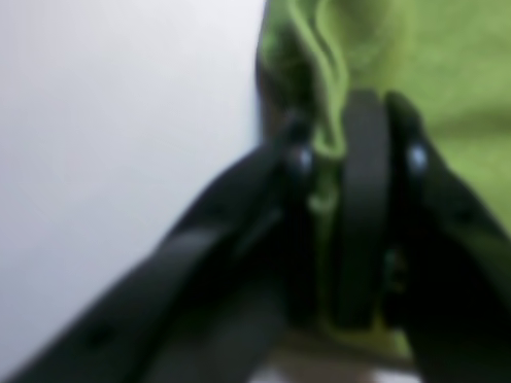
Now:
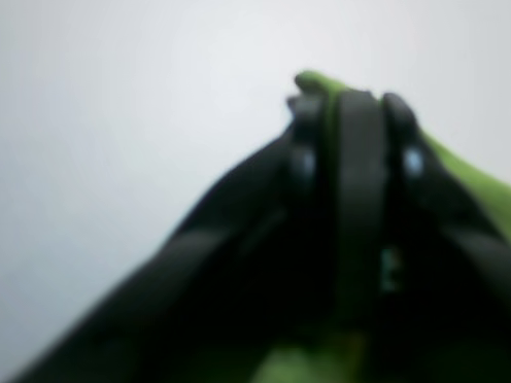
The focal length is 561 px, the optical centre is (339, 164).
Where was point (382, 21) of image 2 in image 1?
out of view
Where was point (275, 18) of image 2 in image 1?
out of view
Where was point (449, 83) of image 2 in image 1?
out of view
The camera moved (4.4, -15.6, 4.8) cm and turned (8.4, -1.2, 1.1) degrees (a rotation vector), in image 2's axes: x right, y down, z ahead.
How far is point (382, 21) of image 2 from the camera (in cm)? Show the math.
In image 1: out of view, so can't triangulate
Estimated depth ~ 13.5 cm
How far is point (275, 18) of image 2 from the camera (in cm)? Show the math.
In image 1: out of view, so can't triangulate
Estimated depth ~ 12.9 cm
